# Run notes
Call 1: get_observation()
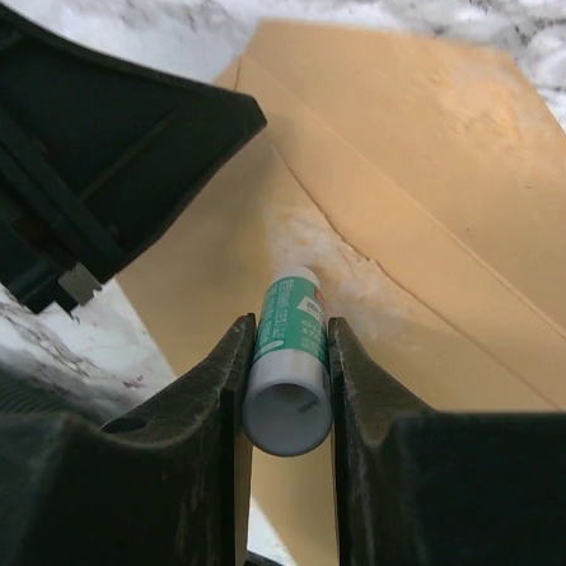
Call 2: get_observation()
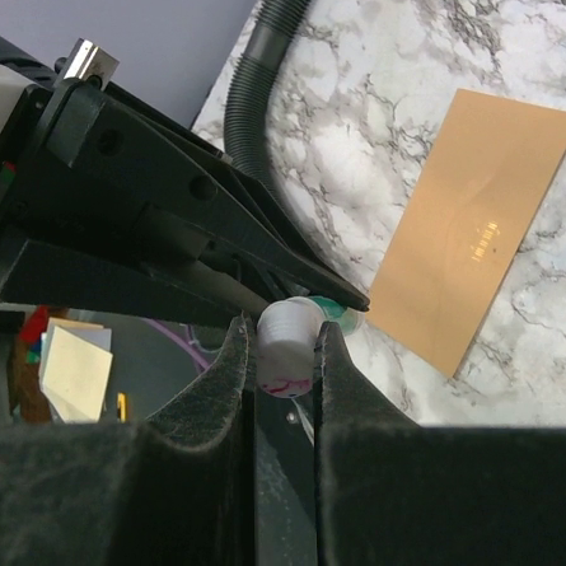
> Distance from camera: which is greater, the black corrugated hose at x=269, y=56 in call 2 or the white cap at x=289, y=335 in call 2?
The black corrugated hose
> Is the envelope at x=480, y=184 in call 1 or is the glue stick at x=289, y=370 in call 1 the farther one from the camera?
The envelope
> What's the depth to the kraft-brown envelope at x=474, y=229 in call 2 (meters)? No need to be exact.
0.40 m
